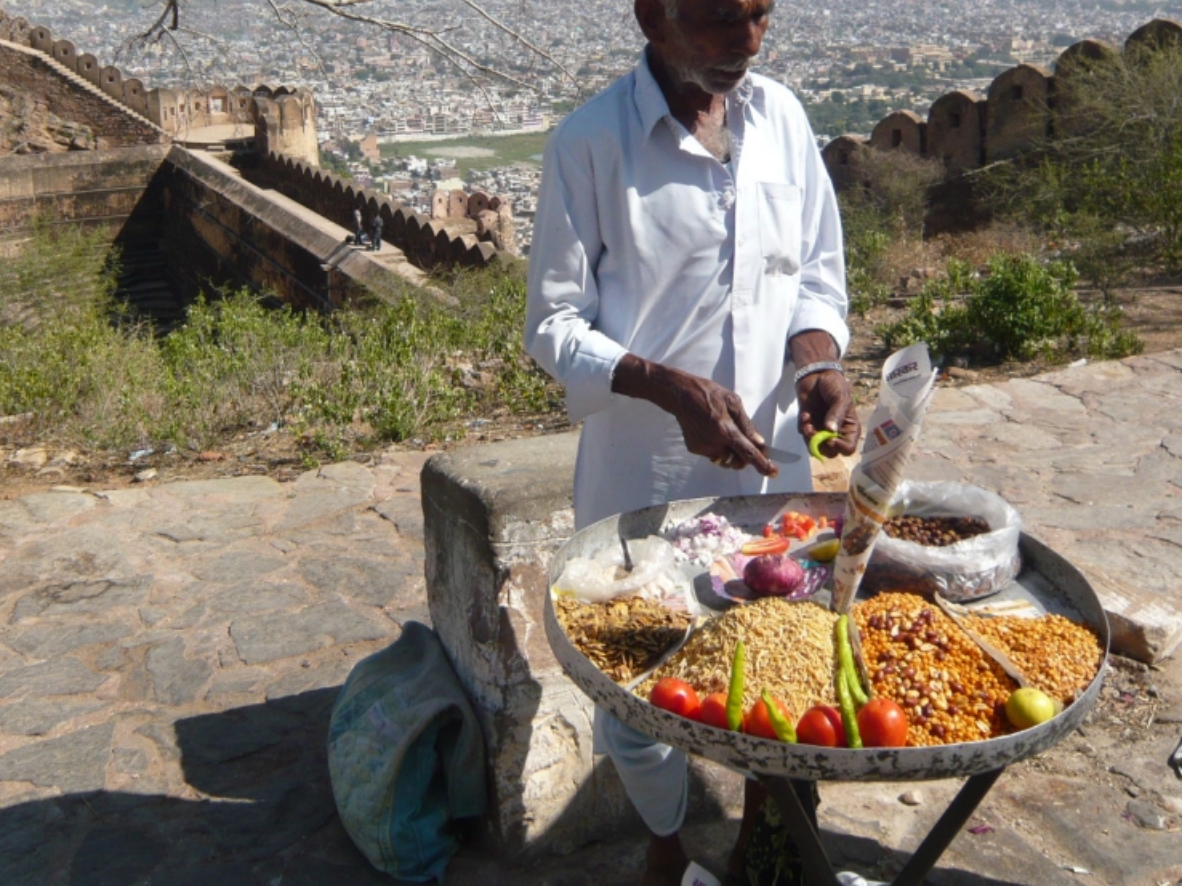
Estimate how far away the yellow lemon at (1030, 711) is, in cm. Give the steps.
Opposite edges: (1004, 705), (1063, 705)
Physical size ≈ 7.3 cm
Size in pixels = 1063 - 1004 = 59 px
Focal length ≈ 1290 px
Distance from the camera = focal length * physical size / size in pixels = 1290 * 7.3 / 59 = 159.6 cm
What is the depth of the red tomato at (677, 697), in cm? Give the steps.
Opposite edges: (651, 688), (700, 707)
Physical size ≈ 6.8 cm
Size in pixels = sqrt((700 - 651)^2 + (707 - 688)^2) = 53 px
Distance from the camera = focal length * physical size / size in pixels = 1290 * 6.8 / 53 = 165.5 cm
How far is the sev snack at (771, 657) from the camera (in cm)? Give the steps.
Opposite edges: (652, 675), (834, 701)
Physical size ≈ 25.5 cm
Size in pixels = sqrt((834 - 652)^2 + (701 - 675)^2) = 184 px
Distance from the camera = focal length * physical size / size in pixels = 1290 * 25.5 / 184 = 178.8 cm
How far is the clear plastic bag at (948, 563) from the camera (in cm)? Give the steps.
Opposite edges: (868, 562), (1021, 561)
Physical size ≈ 23.7 cm
Size in pixels = sqrt((1021 - 868)^2 + (562 - 561)^2) = 153 px
Distance from the camera = focal length * physical size / size in pixels = 1290 * 23.7 / 153 = 199.8 cm
